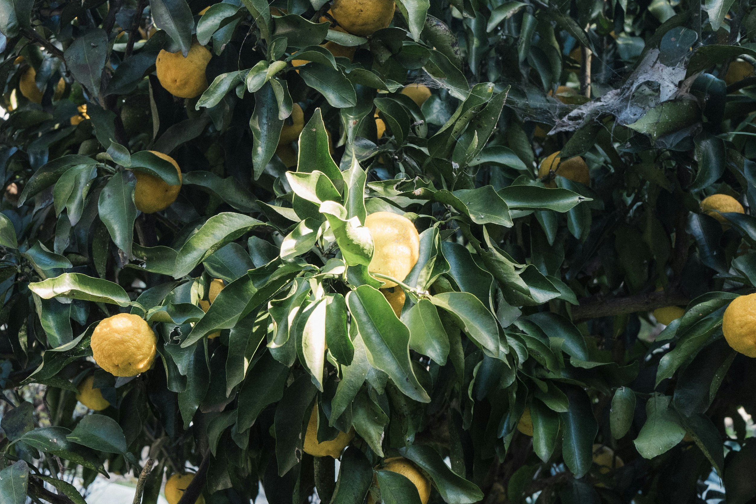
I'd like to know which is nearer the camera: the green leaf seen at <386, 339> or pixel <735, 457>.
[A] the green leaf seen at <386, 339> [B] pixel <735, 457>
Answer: [A] the green leaf seen at <386, 339>
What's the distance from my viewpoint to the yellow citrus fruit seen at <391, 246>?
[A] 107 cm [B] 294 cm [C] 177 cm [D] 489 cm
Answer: [A] 107 cm
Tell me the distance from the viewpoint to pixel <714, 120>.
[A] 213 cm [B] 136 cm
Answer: [B] 136 cm
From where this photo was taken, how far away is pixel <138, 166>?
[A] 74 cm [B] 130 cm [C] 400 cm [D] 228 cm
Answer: [B] 130 cm
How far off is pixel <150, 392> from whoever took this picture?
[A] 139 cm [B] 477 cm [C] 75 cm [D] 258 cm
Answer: [A] 139 cm
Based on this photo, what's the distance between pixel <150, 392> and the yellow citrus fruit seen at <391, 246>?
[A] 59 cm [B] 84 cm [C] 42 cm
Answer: [C] 42 cm
